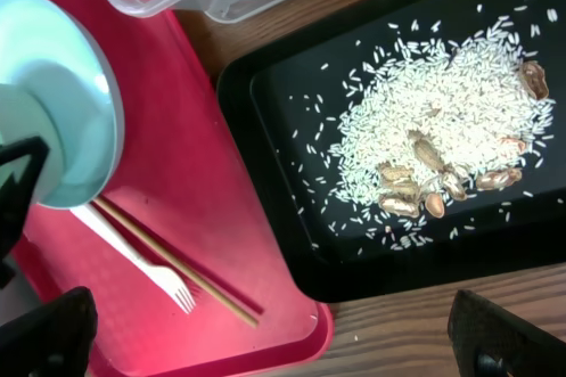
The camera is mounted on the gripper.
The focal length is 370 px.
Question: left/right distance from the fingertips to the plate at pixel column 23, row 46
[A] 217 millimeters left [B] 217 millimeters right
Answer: [A] 217 millimeters left

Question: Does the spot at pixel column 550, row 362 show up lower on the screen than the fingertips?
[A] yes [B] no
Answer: [A] yes

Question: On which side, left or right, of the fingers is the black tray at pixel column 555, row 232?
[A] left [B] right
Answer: [B] right

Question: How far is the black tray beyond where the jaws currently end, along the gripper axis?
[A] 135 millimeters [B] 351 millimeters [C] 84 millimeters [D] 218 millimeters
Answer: [A] 135 millimeters

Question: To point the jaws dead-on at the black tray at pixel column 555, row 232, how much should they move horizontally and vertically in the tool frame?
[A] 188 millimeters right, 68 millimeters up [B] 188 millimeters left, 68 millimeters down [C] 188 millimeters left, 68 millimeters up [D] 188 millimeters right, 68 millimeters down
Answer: [D] 188 millimeters right, 68 millimeters down

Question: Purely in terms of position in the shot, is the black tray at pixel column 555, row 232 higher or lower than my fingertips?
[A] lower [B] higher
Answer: [B] higher

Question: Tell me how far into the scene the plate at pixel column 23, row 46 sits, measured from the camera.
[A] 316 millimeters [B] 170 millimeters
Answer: [A] 316 millimeters

